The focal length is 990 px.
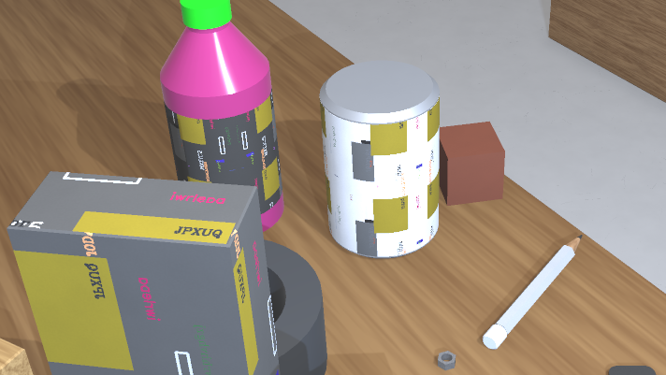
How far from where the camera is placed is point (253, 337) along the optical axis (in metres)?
0.41

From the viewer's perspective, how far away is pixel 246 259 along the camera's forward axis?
1.273 ft

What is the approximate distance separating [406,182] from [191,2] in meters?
0.17

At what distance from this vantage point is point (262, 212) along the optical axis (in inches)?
26.31

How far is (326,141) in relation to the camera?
615 millimetres

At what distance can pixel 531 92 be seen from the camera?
2.02m

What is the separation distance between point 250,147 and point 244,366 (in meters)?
0.26

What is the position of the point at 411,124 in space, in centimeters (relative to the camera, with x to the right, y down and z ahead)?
(4.6, -3.7, 58.8)

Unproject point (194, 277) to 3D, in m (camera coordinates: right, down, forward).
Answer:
(-0.052, 0.034, 0.378)

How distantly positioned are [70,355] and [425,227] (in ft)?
0.93

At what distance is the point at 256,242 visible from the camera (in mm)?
401

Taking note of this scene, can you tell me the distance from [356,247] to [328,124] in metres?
0.09

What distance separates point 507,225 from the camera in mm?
667

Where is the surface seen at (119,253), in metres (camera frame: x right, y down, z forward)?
(-0.081, 0.025, 0.378)

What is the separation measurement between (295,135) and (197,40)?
182mm

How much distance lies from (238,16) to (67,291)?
59.5cm

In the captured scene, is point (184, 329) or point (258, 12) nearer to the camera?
point (184, 329)

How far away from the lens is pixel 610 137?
1868mm

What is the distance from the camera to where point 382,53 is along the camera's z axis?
218.9cm
